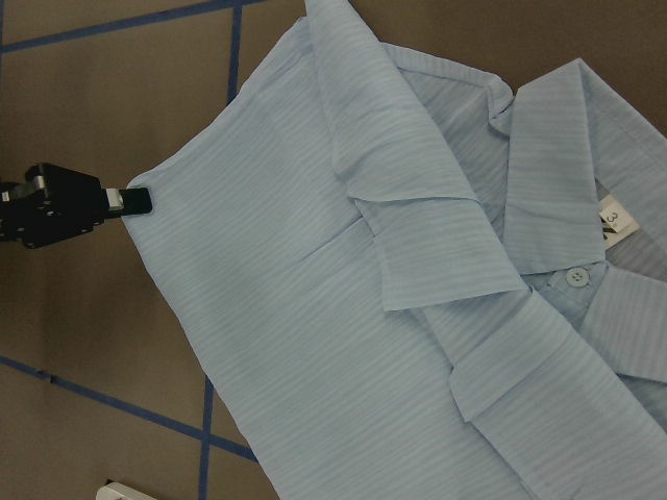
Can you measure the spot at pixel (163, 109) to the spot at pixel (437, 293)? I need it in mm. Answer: The distance is about 312 mm.
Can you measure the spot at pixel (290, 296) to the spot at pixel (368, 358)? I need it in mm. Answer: The distance is about 81 mm.
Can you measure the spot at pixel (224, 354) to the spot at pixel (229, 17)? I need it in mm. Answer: The distance is about 292 mm.
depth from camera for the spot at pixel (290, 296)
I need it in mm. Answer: Roughly 389 mm from the viewpoint.
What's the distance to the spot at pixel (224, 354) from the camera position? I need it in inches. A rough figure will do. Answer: The camera is 16 in from the spot at pixel (224, 354).
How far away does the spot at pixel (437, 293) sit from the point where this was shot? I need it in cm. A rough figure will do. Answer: Maybe 32 cm.
